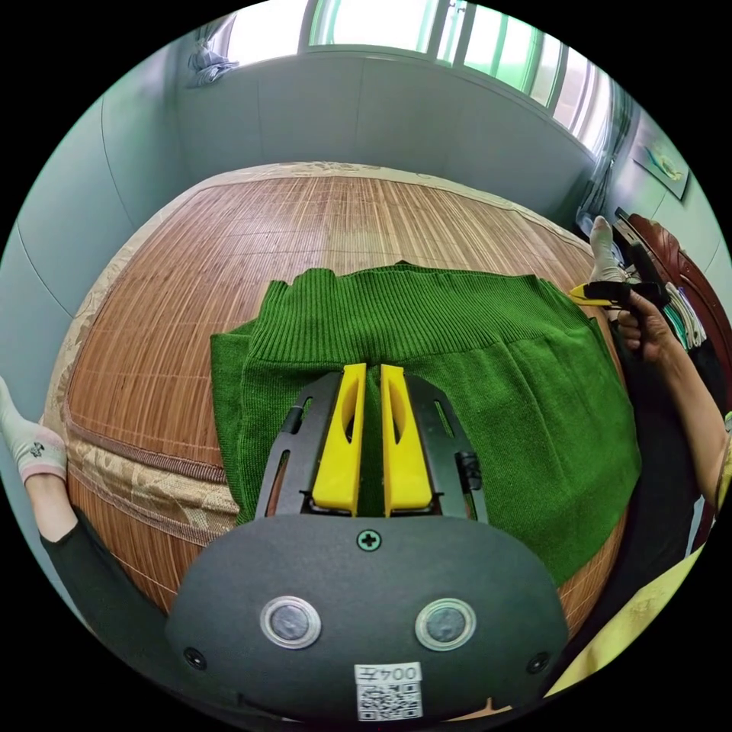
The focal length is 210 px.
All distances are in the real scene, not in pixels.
**Between the spot at pixel column 529, row 408 and the spot at pixel column 535, row 508, how far is it? Use a full sentence.**
The distance of the spot at pixel column 535, row 508 from the spot at pixel column 529, row 408 is about 9.4 centimeters.

**How far off is the spot at pixel column 339, row 242 from whoever took this picture? Use a full sentence.**
The spot at pixel column 339, row 242 sits 27.6 centimeters from the camera.

**camera distance: the spot at pixel column 529, row 408 less than the spot at pixel column 332, row 475? (yes/no)**
no

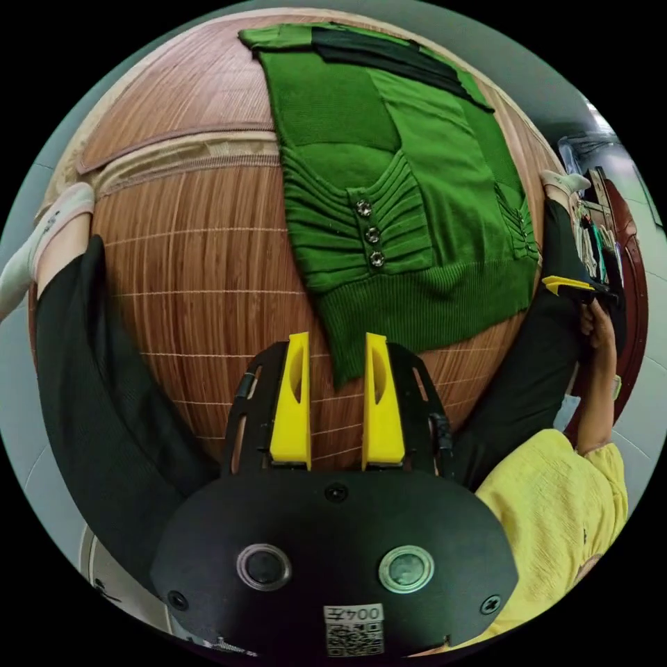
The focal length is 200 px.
**Between the spot at pixel column 379, row 228 and the spot at pixel column 309, row 174, how far is it? Use a full sentence.**
The distance of the spot at pixel column 309, row 174 from the spot at pixel column 379, row 228 is about 9.1 centimeters.

**How far off is the spot at pixel column 434, row 199 from whoever took this picture? Use a full sentence.**
The spot at pixel column 434, row 199 sits 18.9 centimeters from the camera.

**camera distance: the spot at pixel column 474, row 438 less than the spot at pixel column 379, row 228? (yes/no)**
no

